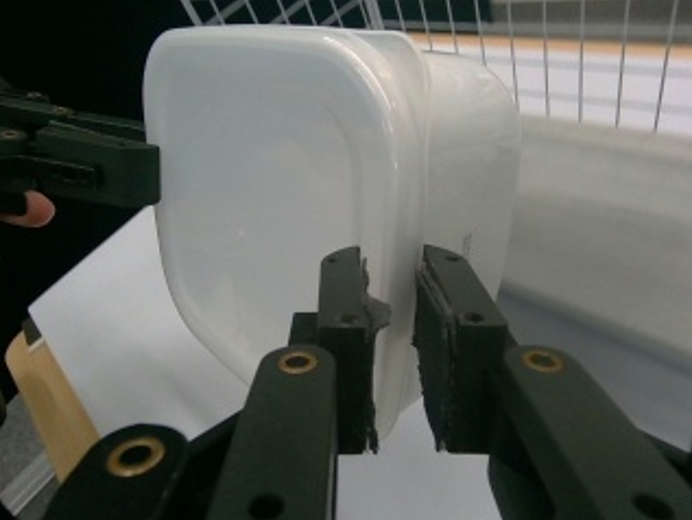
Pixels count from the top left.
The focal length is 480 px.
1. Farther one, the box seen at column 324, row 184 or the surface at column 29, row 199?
The surface at column 29, row 199.
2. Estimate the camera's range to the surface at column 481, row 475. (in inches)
9 inches.
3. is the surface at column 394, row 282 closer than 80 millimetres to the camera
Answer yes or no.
No.
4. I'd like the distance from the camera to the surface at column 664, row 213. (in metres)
0.28 metres.
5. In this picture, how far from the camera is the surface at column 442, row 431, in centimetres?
8 centimetres.
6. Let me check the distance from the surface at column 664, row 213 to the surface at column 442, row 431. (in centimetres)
27 centimetres.
